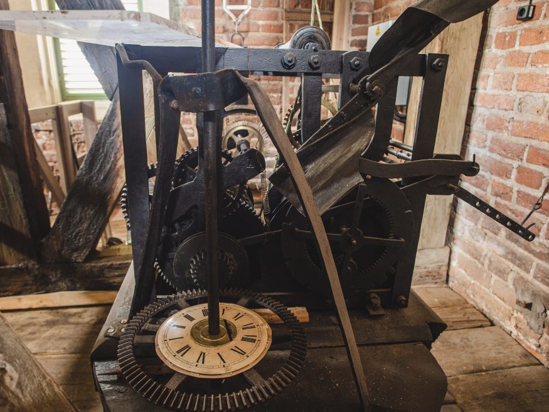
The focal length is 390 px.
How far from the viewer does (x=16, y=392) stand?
57 cm

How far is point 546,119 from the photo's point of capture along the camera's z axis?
5.62 feet

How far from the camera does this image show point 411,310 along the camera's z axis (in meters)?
1.47

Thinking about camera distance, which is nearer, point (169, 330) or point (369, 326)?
point (169, 330)

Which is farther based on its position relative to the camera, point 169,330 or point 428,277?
point 428,277

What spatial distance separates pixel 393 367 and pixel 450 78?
156 centimetres

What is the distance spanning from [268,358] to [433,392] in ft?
1.56

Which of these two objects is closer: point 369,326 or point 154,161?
point 369,326

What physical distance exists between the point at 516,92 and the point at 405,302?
115 centimetres

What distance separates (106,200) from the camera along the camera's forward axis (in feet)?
6.66

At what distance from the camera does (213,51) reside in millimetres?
812

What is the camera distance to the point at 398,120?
105 inches

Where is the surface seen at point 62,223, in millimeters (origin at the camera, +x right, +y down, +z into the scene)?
(-1108, 93, 1983)

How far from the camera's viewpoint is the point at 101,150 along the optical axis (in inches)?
78.8

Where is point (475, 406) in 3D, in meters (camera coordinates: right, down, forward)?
(0.80, 0.80, 1.60)

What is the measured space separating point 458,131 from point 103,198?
1954 millimetres

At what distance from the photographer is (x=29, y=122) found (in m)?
1.90

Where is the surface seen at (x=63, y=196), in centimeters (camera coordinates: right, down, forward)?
(-180, -8, 325)

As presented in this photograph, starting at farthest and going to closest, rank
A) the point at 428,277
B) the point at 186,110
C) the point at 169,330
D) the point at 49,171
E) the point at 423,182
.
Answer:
1. the point at 49,171
2. the point at 428,277
3. the point at 423,182
4. the point at 169,330
5. the point at 186,110

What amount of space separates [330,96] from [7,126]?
2614mm

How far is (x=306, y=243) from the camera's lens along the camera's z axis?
4.49 feet

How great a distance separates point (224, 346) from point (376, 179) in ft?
2.26

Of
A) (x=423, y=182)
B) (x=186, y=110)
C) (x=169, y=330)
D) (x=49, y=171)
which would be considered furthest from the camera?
(x=49, y=171)
